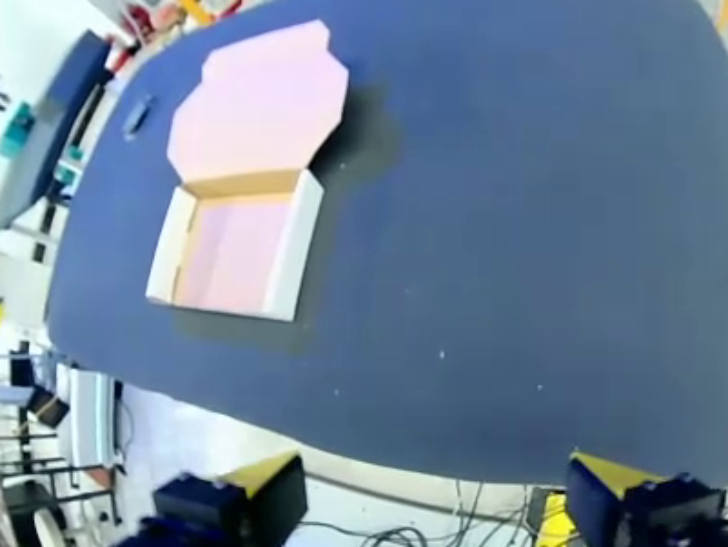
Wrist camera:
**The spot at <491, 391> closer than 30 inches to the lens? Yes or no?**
Yes

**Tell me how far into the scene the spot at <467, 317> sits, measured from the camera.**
12.1 inches

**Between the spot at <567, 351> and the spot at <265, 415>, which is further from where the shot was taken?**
The spot at <265, 415>

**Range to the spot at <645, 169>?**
11.1 inches

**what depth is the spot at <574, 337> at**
10.7 inches

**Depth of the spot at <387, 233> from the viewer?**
14.0 inches

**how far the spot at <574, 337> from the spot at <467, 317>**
3.6 inches

